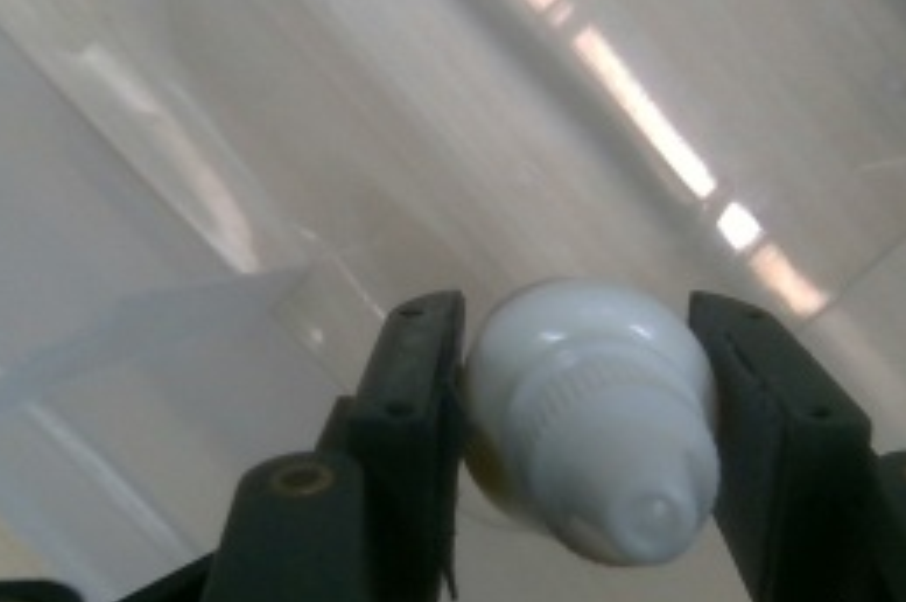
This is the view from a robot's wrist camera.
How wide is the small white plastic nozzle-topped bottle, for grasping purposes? 27 mm.
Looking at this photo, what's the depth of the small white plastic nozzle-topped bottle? 77 mm.
